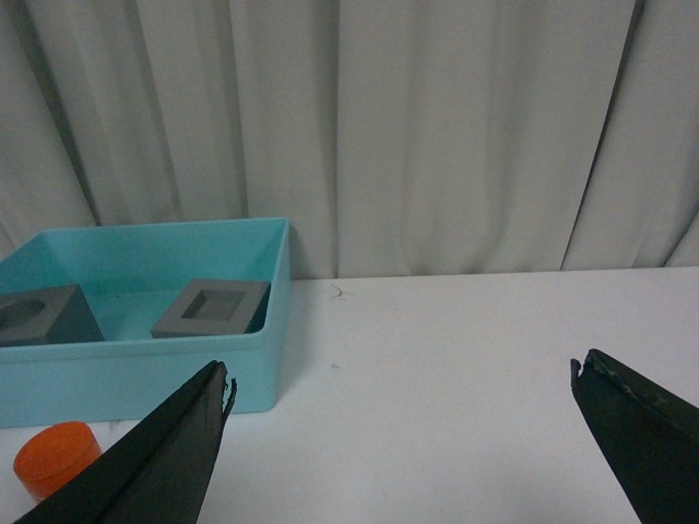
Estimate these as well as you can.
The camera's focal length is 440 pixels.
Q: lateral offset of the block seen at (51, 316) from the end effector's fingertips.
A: About 300 mm to the left, I think.
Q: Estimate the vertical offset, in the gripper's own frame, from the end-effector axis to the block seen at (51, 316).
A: The gripper should go 182 mm down.
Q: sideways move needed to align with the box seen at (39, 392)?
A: Probably 286 mm to the left.
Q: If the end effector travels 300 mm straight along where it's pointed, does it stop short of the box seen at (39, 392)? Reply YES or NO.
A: NO
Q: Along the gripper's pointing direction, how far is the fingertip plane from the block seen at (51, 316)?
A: 263 mm from the fingertips.
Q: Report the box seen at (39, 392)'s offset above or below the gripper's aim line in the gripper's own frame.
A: Move 220 mm down.
